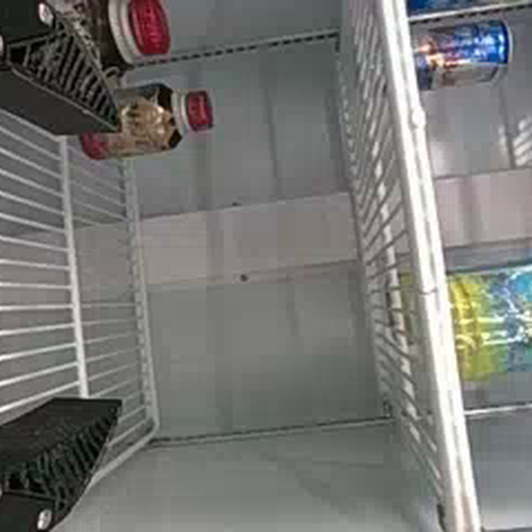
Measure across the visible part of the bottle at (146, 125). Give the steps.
True span ~ 6.1 cm
Edges: (140, 86), (150, 152)
Span in pixels = sqrt((150 - 140)**2 + (152 - 86)**2) = 67 px
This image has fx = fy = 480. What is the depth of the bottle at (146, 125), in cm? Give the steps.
Depth = focal length * true span / span in pixels = 480 * 6.1 / 67 = 43.7 cm
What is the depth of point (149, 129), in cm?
45.2
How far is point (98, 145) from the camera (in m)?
0.462
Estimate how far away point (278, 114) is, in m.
0.617
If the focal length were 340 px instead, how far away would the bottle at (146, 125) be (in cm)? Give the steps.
Depth = focal length * true span / span in pixels = 340 * 6.1 / 67 = 31.0 cm
